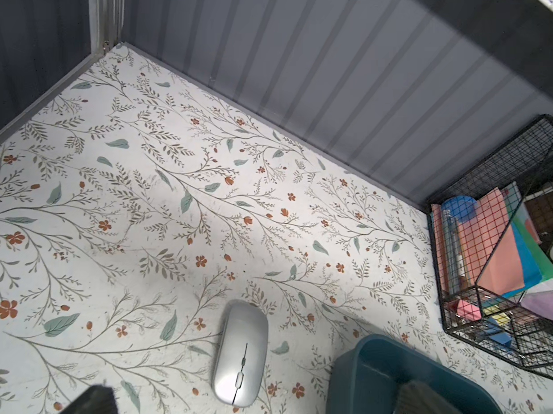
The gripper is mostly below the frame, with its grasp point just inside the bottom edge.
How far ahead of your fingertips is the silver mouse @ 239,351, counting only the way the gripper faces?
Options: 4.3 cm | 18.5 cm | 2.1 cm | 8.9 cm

18.5 cm

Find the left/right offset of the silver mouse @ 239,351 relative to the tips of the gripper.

1.4 cm to the left

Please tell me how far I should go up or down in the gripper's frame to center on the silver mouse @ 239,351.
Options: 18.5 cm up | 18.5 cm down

18.5 cm down

